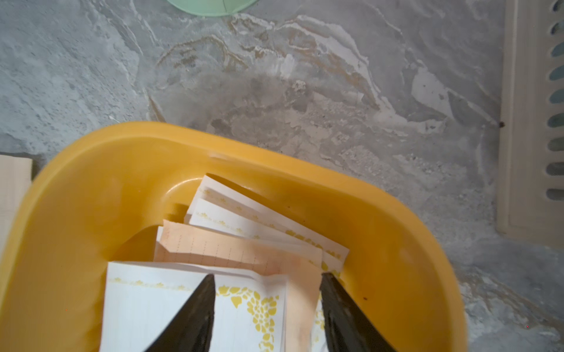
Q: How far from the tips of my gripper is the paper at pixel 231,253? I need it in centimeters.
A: 3 cm.
